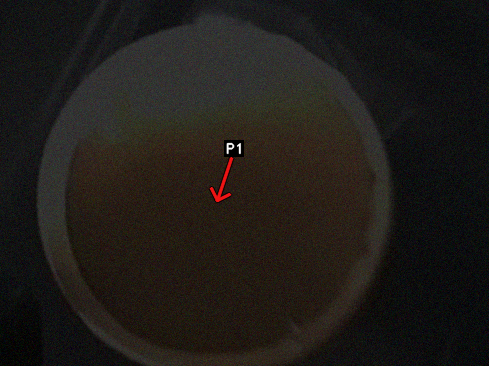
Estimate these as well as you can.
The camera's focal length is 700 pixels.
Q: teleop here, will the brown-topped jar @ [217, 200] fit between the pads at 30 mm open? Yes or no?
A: no
